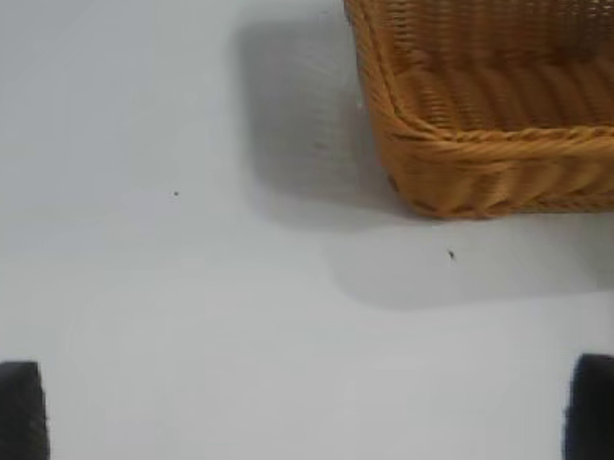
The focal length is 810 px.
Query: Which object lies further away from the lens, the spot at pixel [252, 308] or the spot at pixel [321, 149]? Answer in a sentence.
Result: The spot at pixel [321, 149] is the farther one.
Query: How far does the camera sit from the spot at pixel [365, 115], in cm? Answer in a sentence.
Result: The camera is 53.9 cm from the spot at pixel [365, 115].
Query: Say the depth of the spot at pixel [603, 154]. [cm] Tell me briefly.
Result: Maybe 41.4 cm.
